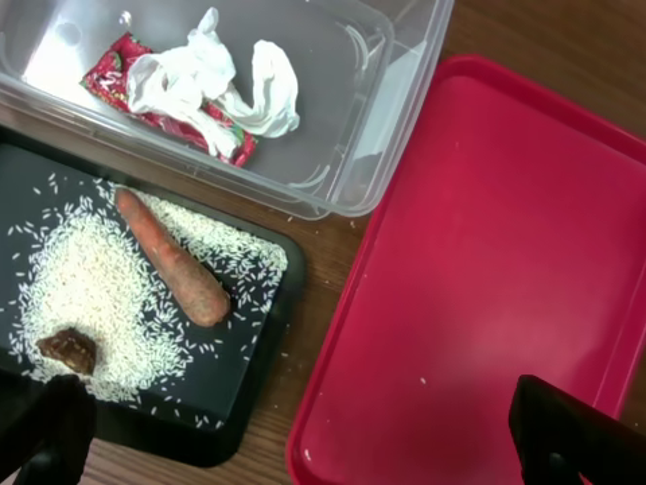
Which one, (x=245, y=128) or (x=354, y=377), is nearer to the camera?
(x=245, y=128)

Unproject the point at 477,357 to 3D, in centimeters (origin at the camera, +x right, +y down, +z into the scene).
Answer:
(14.1, 10.6, 40.6)

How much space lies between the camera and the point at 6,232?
32.0 cm

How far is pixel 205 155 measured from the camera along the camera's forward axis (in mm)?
315

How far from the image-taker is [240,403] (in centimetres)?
35.7

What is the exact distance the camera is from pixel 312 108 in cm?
36.6

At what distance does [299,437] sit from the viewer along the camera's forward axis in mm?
371

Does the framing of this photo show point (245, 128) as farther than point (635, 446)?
Yes

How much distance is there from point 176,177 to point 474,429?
1.139 ft

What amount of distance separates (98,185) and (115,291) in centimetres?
8.4

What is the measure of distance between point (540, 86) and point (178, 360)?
1.292 feet

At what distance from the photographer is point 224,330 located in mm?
356

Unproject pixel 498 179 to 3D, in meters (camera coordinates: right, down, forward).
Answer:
(0.160, -0.057, 0.406)

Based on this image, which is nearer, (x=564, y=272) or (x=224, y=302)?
(x=224, y=302)

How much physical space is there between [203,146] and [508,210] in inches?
10.88

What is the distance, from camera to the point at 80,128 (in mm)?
330

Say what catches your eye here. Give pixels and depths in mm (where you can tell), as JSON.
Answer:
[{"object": "white tissue", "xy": [213, 74], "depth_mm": 317}, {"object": "clear tub", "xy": [397, 80]}, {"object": "orange carrot", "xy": [172, 259], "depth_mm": 322}, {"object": "red-and-white wrapper", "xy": [113, 74], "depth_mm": 317}, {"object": "red tray", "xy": [505, 270], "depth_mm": 410}]

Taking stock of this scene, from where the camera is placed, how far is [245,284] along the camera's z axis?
35.9 cm
